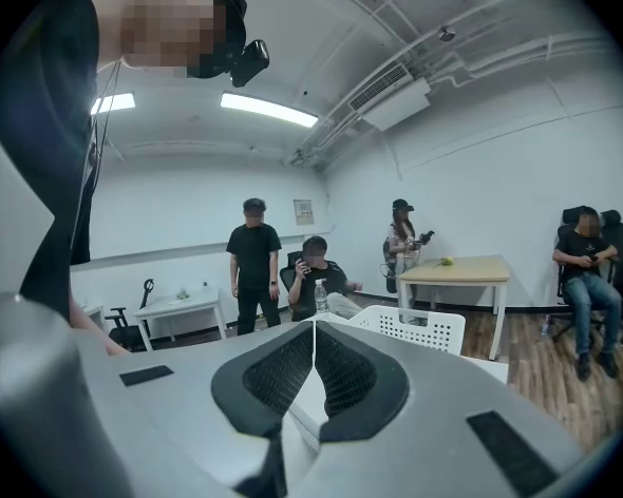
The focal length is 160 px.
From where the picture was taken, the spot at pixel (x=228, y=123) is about 2.02 m away.
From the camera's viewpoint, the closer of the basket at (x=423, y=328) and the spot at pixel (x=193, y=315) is the basket at (x=423, y=328).
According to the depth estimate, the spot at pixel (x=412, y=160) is 1.96 m from the camera.
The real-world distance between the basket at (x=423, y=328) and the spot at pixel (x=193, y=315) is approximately 2.97 m.
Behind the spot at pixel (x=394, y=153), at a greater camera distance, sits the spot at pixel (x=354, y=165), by 0.70 m.
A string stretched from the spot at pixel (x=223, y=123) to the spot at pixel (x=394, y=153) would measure 2.80 m.
